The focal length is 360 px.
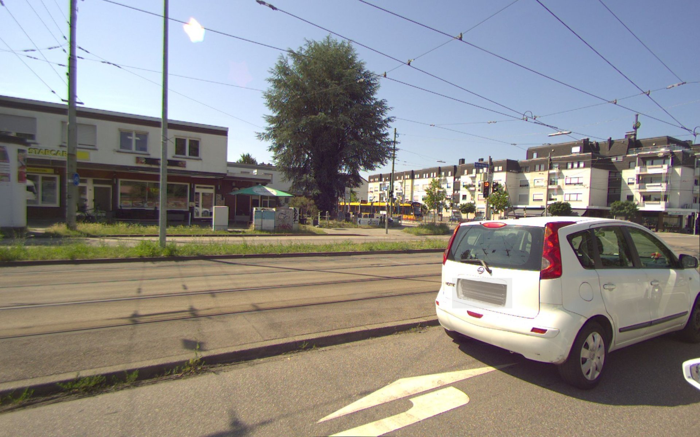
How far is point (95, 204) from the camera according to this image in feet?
82.7

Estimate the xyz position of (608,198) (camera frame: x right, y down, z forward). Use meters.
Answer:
(45.91, -3.85, 64.37)

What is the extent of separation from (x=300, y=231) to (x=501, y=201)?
4915 centimetres

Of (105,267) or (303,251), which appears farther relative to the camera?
(303,251)

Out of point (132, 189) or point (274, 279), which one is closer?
point (274, 279)

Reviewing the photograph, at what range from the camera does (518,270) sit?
334 cm

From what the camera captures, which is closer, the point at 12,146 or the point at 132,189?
the point at 12,146

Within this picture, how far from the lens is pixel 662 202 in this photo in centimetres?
5664

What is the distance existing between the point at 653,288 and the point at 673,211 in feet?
240

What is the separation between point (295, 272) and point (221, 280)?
5.80ft

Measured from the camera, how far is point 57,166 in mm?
23337

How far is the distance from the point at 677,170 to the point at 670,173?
2.93 feet

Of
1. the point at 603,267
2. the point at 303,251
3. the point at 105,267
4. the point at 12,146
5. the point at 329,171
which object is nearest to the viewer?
the point at 603,267

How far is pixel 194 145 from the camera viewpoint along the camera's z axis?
2943 cm

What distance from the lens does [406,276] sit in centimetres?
835

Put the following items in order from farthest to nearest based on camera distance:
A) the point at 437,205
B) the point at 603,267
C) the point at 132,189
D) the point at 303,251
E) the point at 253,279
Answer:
1. the point at 437,205
2. the point at 132,189
3. the point at 303,251
4. the point at 253,279
5. the point at 603,267

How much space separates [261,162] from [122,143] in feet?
96.2

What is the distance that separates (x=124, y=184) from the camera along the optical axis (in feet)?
96.5

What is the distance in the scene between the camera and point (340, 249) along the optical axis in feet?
39.7

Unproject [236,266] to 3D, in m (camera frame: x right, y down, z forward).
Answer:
(-2.84, 1.07, 8.72)

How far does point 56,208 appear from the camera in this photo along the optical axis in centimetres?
2346

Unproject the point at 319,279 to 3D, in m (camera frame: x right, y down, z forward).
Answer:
(-0.69, 1.20, 7.62)

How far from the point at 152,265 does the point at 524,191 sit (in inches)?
2931
